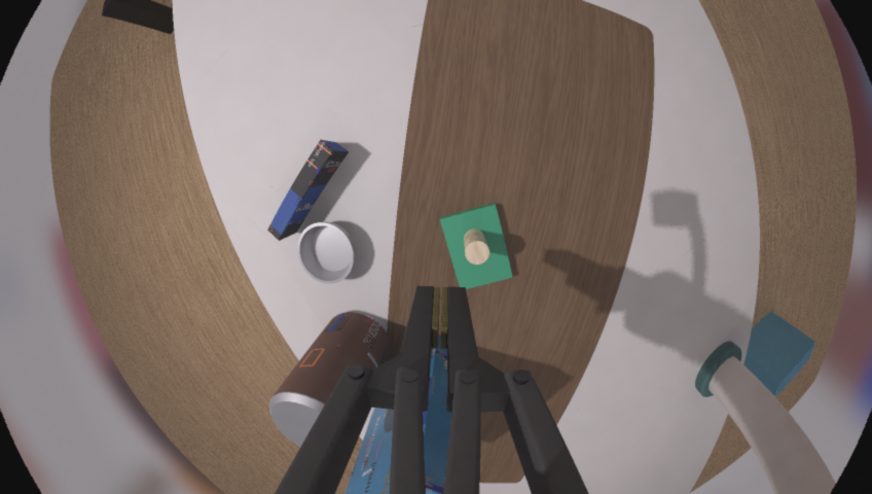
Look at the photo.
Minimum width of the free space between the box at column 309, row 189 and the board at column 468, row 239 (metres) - 0.094 m
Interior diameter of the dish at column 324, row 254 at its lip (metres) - 0.048 m
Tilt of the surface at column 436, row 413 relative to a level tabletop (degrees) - 90 degrees
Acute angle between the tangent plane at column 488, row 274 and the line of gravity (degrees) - 90 degrees
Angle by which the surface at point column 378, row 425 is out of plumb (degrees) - 0 degrees
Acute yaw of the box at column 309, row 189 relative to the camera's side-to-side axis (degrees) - 51 degrees
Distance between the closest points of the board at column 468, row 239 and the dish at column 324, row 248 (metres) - 0.073 m
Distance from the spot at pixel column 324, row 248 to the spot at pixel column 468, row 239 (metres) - 0.129 m
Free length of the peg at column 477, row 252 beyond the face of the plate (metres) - 0.038 m
